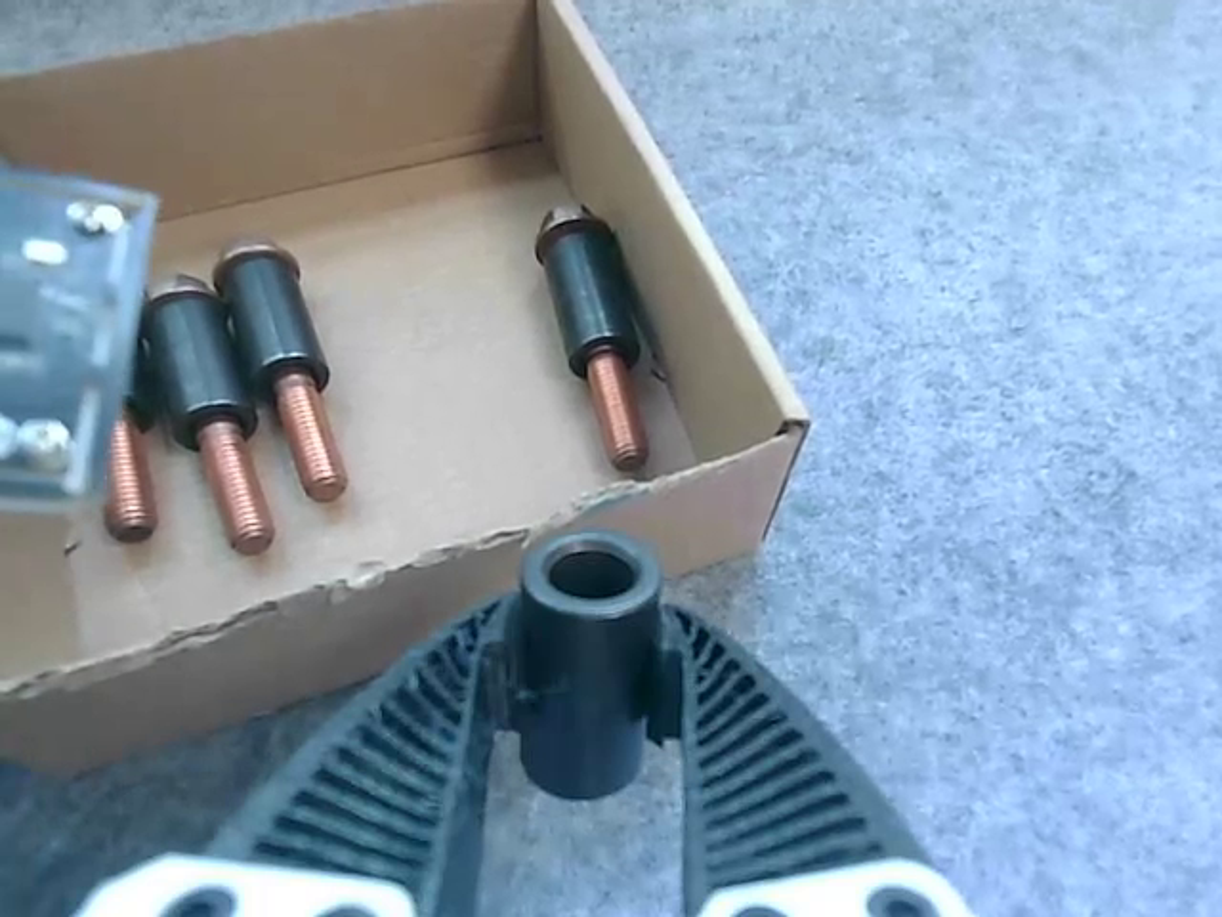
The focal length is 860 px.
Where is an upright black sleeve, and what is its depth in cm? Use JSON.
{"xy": [583, 660], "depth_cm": 11.3}
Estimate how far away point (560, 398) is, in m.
0.216
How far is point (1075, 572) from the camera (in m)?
0.197
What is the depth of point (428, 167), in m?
0.258
